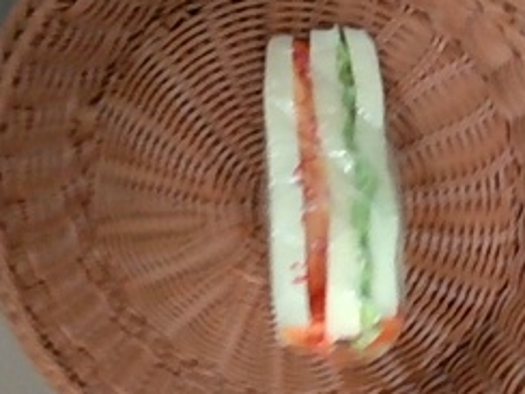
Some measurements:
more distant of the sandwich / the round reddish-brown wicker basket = The round reddish-brown wicker basket.
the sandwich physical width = 2.0 inches.
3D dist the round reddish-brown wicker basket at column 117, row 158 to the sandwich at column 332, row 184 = 5.8 inches.
